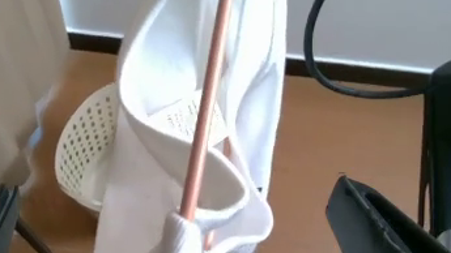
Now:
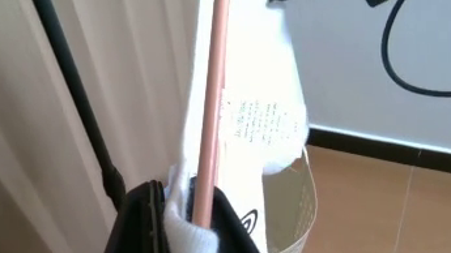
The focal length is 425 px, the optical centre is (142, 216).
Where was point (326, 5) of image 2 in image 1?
out of view
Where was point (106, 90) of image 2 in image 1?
out of view
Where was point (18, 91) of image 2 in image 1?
out of view
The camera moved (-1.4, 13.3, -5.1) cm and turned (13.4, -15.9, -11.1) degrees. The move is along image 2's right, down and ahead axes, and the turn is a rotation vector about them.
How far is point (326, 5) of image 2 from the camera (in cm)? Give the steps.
Same point in image 1: out of view, so can't triangulate
Depth by eye ≈ 127.4 cm
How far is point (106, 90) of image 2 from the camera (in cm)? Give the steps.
Same point in image 1: out of view, so can't triangulate
Depth by eye ≈ 103.0 cm
